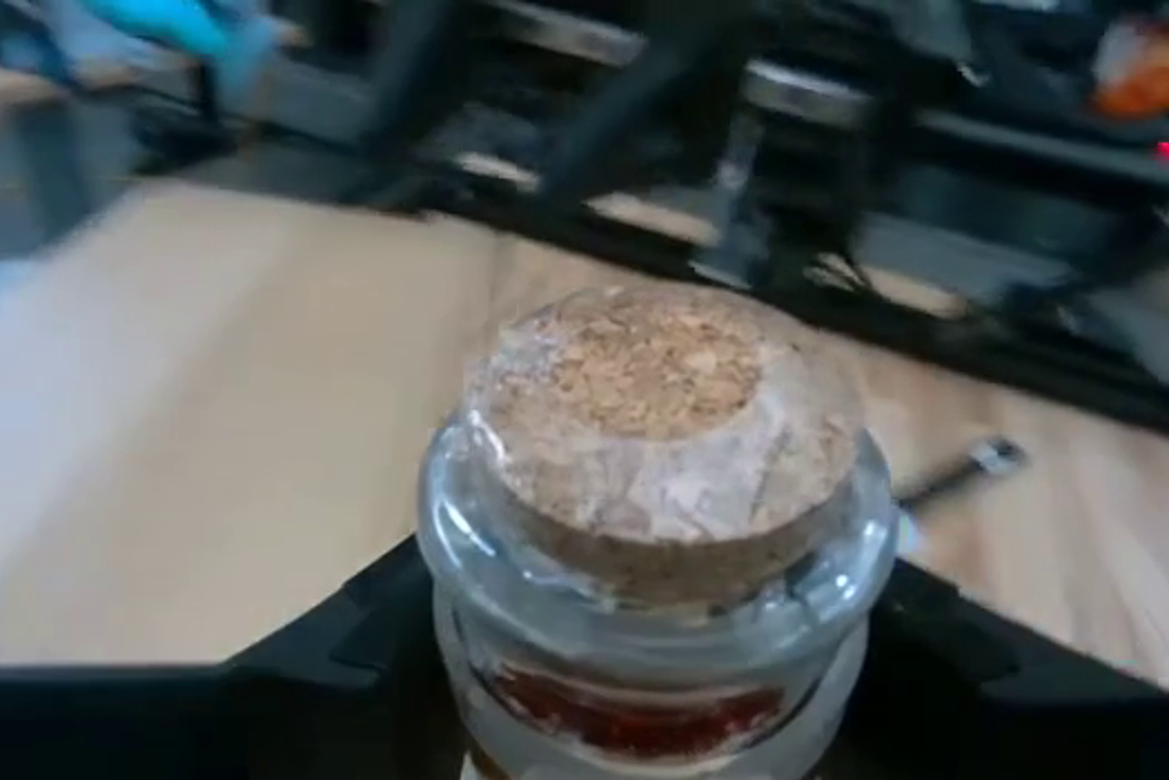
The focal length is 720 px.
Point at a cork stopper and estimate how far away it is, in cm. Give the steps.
Position in the image: (649, 446)
Opposite edges: (477, 445), (853, 445)
Apparent size = 853 - 477 = 376 px
Real size ≈ 3.3 cm
Depth = focal length * real size / apparent size = 720 * 3.3 / 376 = 6.3 cm
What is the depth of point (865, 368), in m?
0.675
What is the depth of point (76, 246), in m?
0.351
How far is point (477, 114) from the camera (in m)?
0.227
